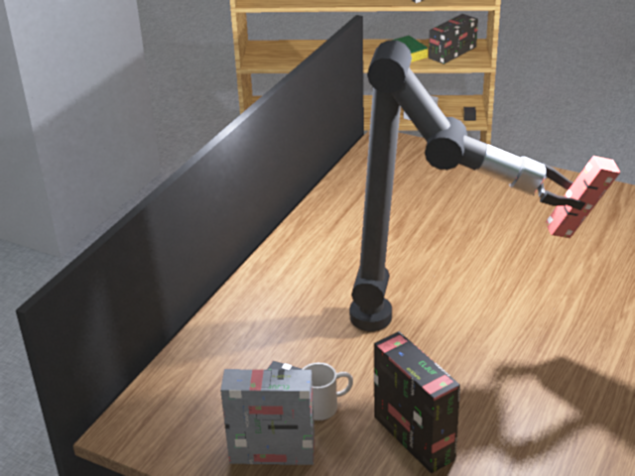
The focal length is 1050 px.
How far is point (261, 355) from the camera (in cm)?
221.6
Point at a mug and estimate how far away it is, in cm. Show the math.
Position in the image: (325, 389)
Edge pixels: (325, 364), (336, 412)
Apparent size = sqrt((336 - 325)**2 + (412 - 364)**2) = 49 px
Actual size ~ 9.5 cm
Depth = focal length * actual size / apparent size = 1050 * 9.5 / 49 = 203.6 cm
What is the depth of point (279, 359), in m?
2.204
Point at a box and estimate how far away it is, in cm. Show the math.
Position in the image: (583, 192)
Edge pixels: (552, 235), (610, 160)
Apparent size = sqrt((610 - 552)**2 + (235 - 160)**2) = 95 px
Actual size ~ 18.5 cm
Depth = focal length * actual size / apparent size = 1050 * 18.5 / 95 = 204.5 cm
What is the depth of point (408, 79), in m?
1.917
